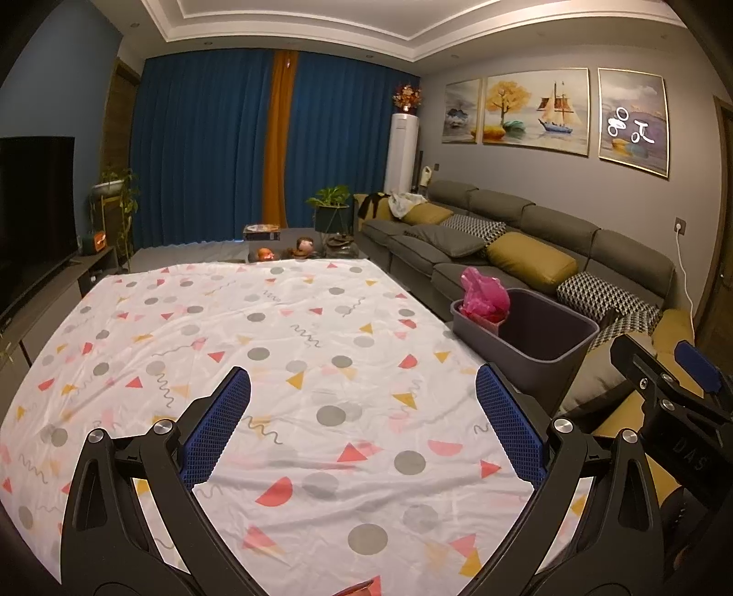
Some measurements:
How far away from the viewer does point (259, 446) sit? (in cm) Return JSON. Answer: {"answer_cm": 23}
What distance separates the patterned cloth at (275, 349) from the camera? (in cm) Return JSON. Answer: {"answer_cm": 38}
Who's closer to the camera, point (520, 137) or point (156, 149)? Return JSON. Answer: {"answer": "point (520, 137)"}
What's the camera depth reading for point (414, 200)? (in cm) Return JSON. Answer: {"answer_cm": 273}
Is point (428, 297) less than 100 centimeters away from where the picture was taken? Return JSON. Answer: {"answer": false}
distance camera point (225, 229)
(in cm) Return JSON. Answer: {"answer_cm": 295}
